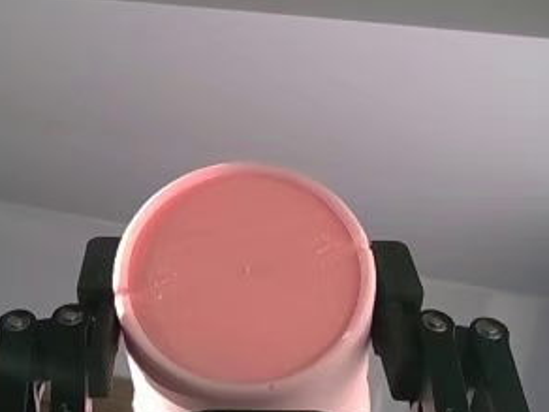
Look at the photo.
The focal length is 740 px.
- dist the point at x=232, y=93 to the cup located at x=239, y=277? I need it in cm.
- About 66.2 centimetres.
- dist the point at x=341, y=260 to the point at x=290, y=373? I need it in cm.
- About 2.7 centimetres.
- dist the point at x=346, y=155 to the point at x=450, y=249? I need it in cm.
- About 22.7 centimetres.
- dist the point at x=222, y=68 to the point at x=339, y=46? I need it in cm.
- About 13.0 centimetres.
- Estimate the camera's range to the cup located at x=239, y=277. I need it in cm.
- Maybe 15.2 centimetres.
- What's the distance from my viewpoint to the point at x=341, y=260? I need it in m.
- It's 0.155 metres away.
